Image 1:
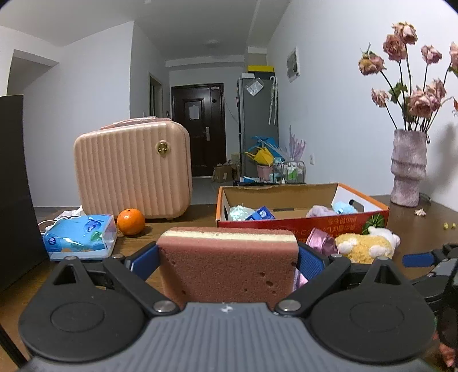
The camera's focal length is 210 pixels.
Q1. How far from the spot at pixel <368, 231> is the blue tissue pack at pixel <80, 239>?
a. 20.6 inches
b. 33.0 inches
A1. a

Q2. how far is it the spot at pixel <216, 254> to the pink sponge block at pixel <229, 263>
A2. 0.4 inches

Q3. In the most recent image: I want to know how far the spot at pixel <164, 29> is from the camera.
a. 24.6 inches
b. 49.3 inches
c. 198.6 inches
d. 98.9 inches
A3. d

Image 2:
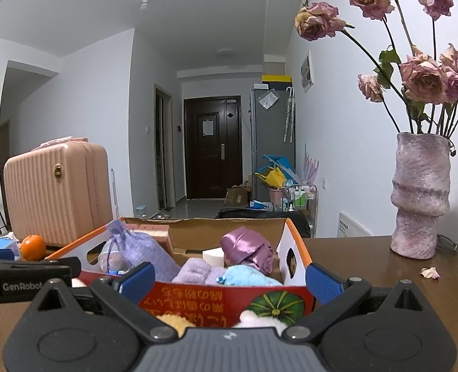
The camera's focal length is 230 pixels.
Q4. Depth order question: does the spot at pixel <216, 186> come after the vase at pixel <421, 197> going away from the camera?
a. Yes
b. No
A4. a

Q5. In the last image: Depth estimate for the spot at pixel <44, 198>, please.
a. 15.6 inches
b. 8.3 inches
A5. a

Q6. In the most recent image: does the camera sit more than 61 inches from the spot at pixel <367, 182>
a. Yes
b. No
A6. b

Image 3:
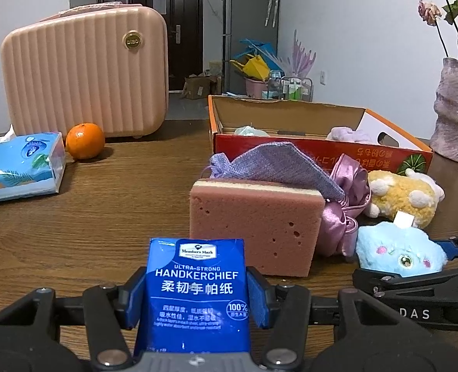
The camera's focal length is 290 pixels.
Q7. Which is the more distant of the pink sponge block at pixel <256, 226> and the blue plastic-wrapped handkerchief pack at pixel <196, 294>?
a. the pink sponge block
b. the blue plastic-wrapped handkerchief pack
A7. a

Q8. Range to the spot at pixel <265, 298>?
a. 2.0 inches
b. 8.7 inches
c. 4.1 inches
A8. c

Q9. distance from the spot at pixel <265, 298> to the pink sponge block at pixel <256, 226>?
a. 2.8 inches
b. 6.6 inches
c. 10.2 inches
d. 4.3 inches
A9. d

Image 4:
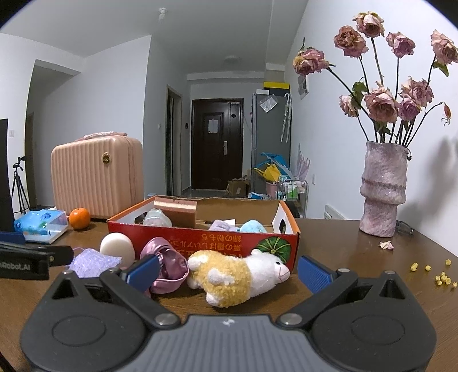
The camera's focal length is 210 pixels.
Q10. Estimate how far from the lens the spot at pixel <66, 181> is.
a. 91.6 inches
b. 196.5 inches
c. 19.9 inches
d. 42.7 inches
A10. c

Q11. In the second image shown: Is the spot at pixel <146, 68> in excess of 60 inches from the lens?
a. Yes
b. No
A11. a

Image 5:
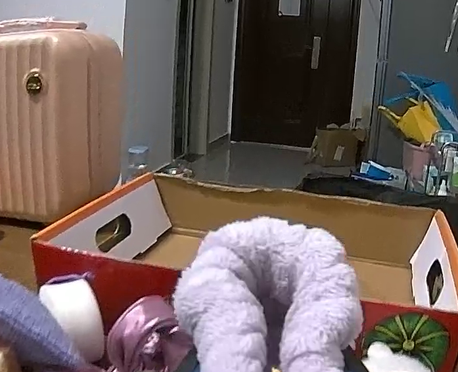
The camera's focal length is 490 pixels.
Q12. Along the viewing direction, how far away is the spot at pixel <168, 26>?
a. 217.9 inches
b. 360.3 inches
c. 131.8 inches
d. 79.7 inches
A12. c

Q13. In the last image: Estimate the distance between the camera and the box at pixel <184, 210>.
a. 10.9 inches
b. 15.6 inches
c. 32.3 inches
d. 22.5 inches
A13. d

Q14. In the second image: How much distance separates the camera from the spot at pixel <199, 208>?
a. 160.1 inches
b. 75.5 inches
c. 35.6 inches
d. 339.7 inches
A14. a

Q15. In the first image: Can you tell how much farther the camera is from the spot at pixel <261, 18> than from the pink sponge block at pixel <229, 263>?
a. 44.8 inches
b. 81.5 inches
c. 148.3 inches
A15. b

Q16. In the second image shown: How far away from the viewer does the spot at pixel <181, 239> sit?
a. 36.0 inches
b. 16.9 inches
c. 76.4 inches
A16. b

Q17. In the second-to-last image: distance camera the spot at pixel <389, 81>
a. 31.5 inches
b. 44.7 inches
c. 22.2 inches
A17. c

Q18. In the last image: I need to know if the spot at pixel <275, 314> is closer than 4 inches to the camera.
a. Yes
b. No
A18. b

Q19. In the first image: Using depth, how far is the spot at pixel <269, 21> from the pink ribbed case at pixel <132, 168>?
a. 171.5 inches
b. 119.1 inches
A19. b

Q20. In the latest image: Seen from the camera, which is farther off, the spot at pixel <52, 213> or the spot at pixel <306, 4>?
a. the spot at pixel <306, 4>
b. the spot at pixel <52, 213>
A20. a

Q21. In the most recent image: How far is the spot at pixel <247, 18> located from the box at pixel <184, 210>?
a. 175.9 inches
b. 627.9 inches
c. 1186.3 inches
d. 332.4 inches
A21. a

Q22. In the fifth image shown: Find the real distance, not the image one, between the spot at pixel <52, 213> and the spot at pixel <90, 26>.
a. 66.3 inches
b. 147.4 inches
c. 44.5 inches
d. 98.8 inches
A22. d

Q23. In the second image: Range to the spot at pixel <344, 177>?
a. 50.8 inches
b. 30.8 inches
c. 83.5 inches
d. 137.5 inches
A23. a

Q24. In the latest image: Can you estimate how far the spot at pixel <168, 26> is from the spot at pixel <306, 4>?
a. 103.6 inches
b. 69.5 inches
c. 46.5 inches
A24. b

